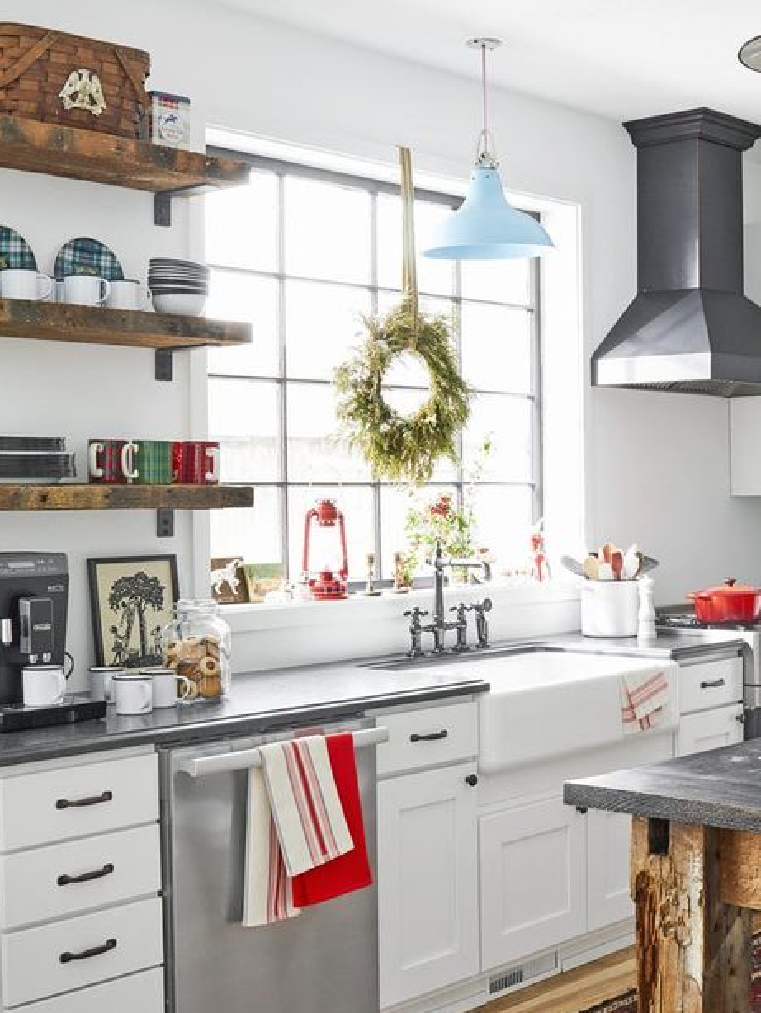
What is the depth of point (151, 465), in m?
3.756
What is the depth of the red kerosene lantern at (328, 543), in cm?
461.7
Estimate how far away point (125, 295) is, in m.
3.666
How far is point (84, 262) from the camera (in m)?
3.740
